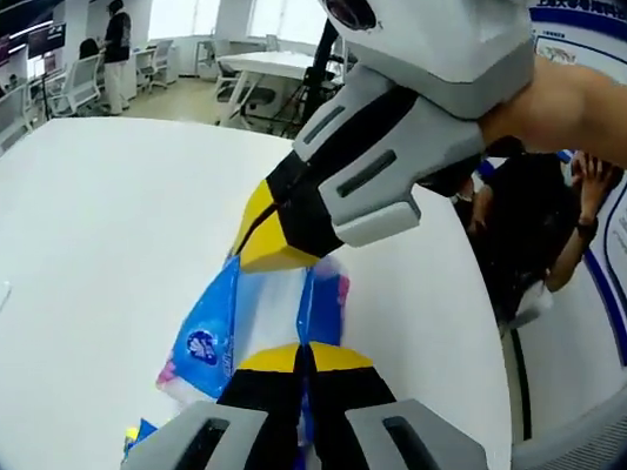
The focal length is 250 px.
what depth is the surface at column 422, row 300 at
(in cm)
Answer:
The surface at column 422, row 300 sits about 24cm away.
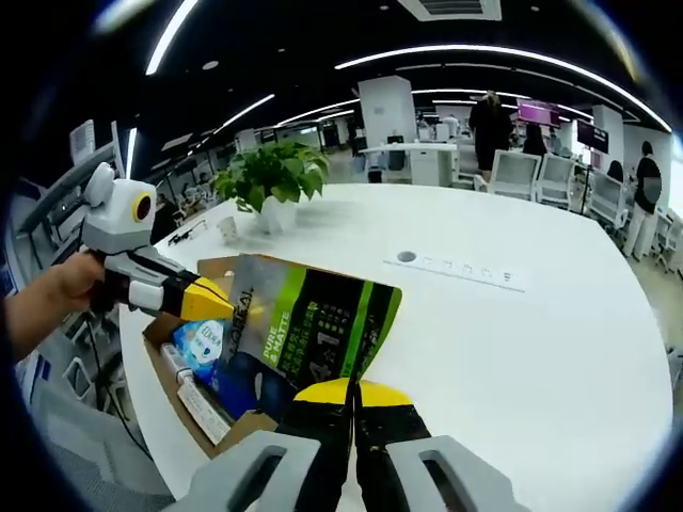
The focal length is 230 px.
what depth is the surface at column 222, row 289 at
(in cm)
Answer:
The surface at column 222, row 289 sits about 34cm away.
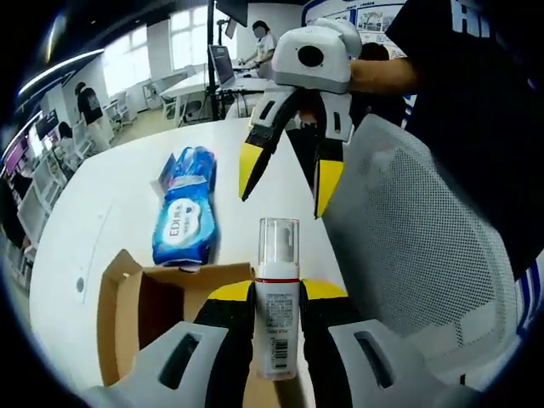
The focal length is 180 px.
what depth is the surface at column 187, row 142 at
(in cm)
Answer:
The surface at column 187, row 142 sits about 56cm away.
